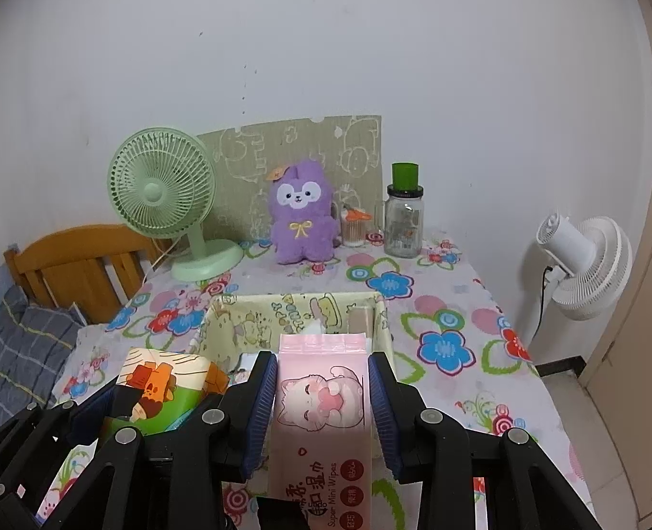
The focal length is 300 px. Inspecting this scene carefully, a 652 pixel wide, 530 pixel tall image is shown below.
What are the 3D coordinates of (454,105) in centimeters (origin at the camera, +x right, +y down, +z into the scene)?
(29.0, -36.6, 55.6)

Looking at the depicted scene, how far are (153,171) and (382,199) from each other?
19.29 inches

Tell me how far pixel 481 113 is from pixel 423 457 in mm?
726

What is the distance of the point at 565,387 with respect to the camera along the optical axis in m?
0.928

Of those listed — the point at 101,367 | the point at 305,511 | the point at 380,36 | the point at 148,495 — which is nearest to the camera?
the point at 148,495

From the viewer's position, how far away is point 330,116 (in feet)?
1.922

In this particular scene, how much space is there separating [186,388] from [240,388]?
3.5 cm

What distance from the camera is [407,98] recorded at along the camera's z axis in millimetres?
558

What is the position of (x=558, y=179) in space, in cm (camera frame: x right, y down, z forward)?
(64.4, -25.1, 60.9)

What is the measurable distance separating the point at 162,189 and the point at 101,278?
0.572 m

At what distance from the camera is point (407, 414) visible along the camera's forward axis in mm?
75

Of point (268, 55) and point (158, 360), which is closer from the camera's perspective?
point (158, 360)

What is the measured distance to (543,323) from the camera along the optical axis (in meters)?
0.870

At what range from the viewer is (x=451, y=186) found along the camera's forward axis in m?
0.649

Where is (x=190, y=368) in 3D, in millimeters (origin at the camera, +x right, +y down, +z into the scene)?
(-58, 44, 112)

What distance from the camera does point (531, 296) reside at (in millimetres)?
787

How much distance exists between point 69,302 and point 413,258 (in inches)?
46.12

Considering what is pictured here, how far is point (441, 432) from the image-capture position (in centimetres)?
6.5

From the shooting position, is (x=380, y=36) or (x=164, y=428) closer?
(x=164, y=428)

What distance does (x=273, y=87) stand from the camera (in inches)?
21.77

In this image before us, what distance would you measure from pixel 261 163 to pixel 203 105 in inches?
7.95

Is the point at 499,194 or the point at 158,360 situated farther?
the point at 499,194

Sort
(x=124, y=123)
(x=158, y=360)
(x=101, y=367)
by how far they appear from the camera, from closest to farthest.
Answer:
(x=158, y=360) → (x=101, y=367) → (x=124, y=123)
